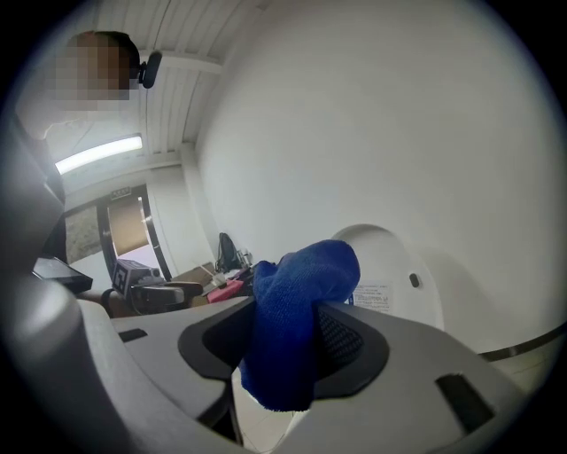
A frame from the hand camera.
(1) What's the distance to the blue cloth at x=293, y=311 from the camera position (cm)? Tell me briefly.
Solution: Roughly 8.5 cm.
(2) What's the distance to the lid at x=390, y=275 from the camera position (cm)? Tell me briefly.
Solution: Roughly 32.3 cm.
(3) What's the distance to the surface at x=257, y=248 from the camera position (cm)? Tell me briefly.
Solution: Roughly 99.3 cm.
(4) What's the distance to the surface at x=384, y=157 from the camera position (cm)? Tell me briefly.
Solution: Roughly 31.4 cm.
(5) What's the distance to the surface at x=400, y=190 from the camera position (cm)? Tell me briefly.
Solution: Roughly 30.7 cm.
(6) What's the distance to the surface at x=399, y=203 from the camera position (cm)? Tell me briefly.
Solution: Roughly 31.8 cm.
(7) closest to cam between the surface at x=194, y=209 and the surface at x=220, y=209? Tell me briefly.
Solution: The surface at x=220, y=209.
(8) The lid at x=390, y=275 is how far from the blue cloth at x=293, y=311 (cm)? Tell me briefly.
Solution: My estimate is 39.6 cm.
